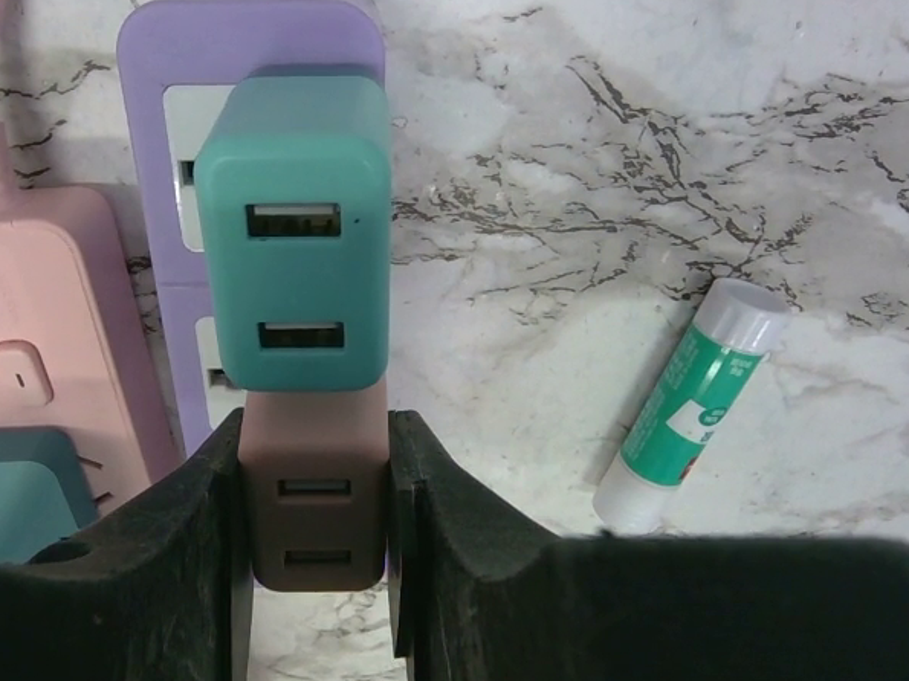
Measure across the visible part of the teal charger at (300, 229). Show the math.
Real size ~ 2.5 cm
Edge pixels: (203, 231), (388, 228)
Size in pixels = sqrt((388 - 203)**2 + (231 - 228)**2) = 185 px
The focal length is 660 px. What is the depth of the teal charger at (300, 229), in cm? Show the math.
Depth = focal length * real size / size in pixels = 660 * 2.5 / 185 = 8.9 cm
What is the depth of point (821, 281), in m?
0.178
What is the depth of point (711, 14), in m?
0.142
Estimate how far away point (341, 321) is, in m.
0.097
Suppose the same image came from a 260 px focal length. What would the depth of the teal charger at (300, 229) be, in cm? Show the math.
Depth = focal length * real size / size in pixels = 260 * 2.5 / 185 = 3.5 cm
